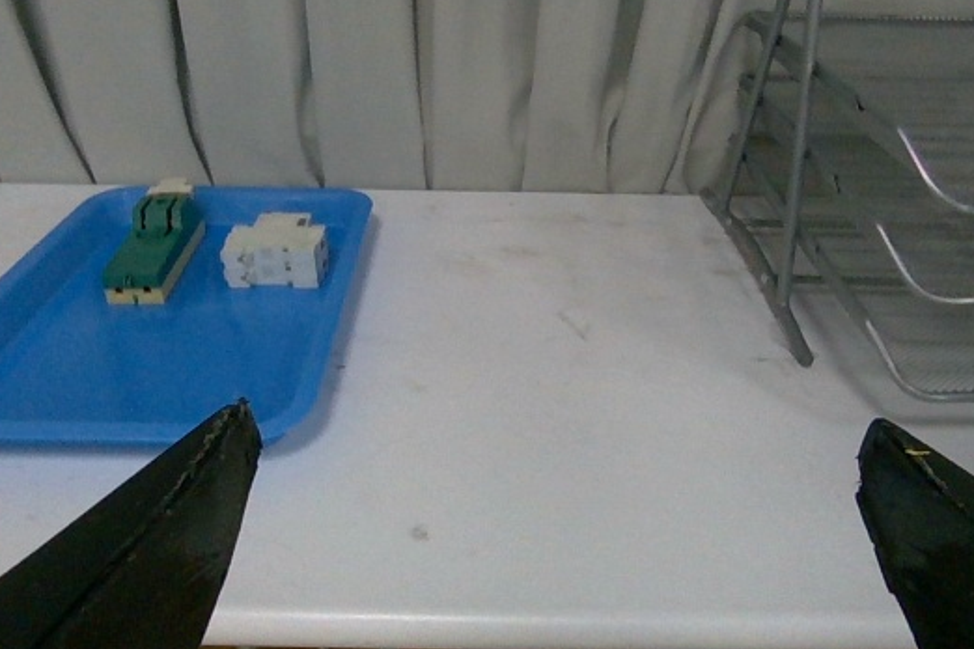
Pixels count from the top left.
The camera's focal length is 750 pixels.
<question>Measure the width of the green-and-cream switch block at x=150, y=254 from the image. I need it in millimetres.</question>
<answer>53mm.</answer>
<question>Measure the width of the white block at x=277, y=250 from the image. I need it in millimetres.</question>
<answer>80mm.</answer>
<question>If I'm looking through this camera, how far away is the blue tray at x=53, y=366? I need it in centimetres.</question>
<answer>50.8cm.</answer>
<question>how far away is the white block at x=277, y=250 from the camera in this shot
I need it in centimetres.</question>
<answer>57.6cm.</answer>
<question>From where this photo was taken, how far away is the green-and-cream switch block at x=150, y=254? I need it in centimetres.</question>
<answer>57.9cm.</answer>
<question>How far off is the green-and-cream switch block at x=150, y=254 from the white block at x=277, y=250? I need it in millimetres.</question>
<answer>100mm.</answer>
